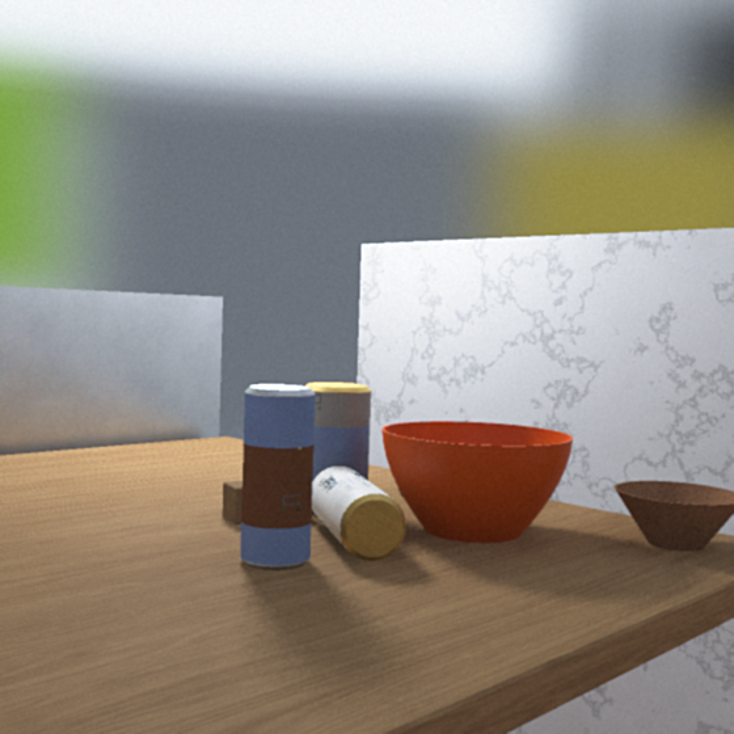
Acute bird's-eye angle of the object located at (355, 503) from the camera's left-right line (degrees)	75
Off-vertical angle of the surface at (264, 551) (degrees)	0
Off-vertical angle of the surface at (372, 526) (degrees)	0
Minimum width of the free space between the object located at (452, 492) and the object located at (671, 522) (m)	0.046
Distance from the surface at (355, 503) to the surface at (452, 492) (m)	0.093
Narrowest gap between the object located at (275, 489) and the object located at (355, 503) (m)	0.022
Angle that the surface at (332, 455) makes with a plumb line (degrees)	0
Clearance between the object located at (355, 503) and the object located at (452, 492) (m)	0.021
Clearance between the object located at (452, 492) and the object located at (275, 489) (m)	0.095
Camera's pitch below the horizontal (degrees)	3
